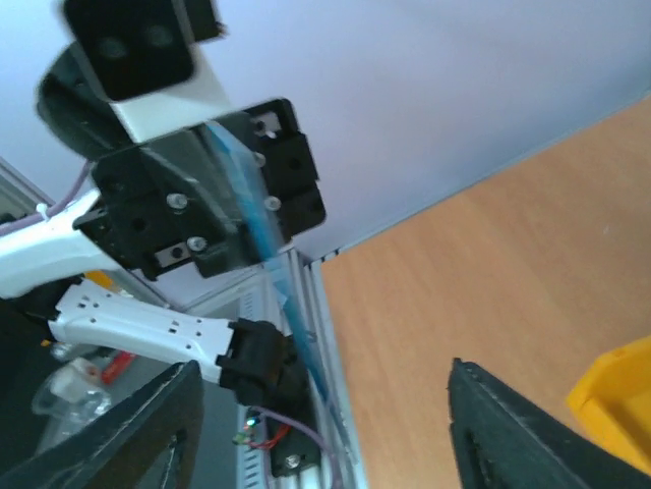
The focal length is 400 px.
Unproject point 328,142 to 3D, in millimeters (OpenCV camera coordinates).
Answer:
(9, -166, 669)

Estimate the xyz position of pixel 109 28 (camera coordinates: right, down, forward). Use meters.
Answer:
(-0.078, -0.078, 0.145)

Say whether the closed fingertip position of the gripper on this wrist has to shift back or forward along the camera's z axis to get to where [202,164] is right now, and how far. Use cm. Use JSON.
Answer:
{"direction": "forward", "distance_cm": 5.1}

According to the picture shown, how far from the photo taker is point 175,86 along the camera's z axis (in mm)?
167

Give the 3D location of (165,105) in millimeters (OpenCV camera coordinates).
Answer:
(-66, -57, 168)

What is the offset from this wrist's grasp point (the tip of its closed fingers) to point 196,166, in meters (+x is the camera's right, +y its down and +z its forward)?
(-0.047, -0.061, 0.051)

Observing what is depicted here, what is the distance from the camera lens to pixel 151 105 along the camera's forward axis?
0.166 meters

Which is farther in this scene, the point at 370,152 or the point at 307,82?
the point at 370,152

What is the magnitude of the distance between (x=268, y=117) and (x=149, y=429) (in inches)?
6.31

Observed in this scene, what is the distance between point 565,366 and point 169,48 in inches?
18.44

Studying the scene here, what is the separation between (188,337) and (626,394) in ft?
1.459

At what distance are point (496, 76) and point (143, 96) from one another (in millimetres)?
633

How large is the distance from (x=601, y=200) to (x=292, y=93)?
0.466 meters

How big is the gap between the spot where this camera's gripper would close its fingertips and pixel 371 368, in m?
0.469

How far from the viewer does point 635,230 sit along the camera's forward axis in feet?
1.606

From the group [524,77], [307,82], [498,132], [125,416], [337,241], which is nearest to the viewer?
[125,416]

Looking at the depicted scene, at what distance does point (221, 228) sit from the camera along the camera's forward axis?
0.132 m

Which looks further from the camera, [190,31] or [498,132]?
[498,132]

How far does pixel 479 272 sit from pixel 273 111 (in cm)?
44.6

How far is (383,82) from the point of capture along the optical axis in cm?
62.2

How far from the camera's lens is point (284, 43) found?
568 mm

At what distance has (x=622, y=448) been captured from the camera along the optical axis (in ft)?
1.075

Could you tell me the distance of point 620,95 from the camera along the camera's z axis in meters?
0.693

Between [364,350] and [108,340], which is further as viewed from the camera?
[364,350]

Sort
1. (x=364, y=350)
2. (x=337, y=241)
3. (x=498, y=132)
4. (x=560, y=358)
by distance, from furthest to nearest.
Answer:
(x=337, y=241) → (x=498, y=132) → (x=364, y=350) → (x=560, y=358)

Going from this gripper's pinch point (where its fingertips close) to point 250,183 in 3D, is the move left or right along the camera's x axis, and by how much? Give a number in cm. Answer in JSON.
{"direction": "left", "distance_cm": 2.4}

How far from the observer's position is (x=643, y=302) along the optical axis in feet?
1.414
